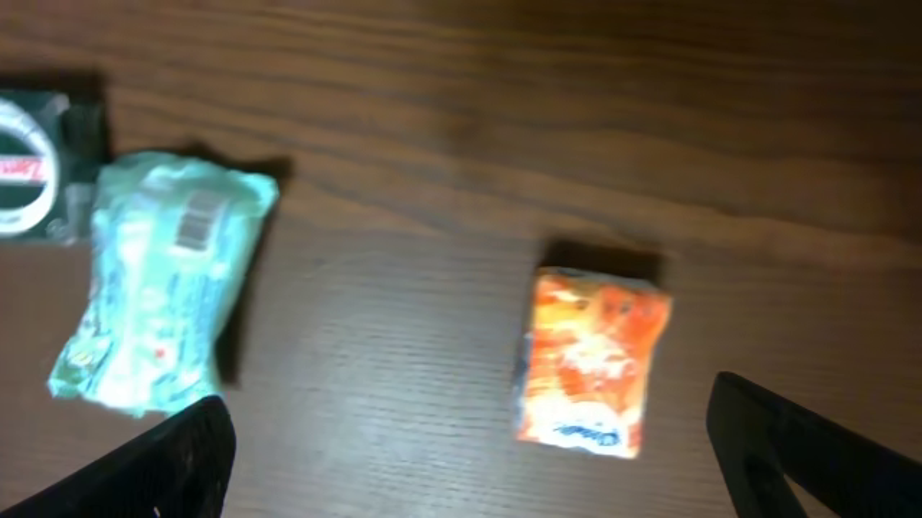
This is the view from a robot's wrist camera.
Q1. Gripper pointing at the orange packet at (x=594, y=361) with under 5 centimeters of offset from its axis? Reply YES or NO.
A1. NO

Q2. Left of the end effector or right of it, where's the round label?
A2. Left

Q3. How far must the jaws travel forward to reach the level of the round label in cm?
A3. 11.8 centimeters

Q4. how much distance between gripper fingers and the mint-green packet at (x=160, y=289)
(Unit: cm)
A4. 15.5 centimeters

Q5. On the wrist camera, does the arm need to shift up or down to be pointed dead at the round label?
A5. Up

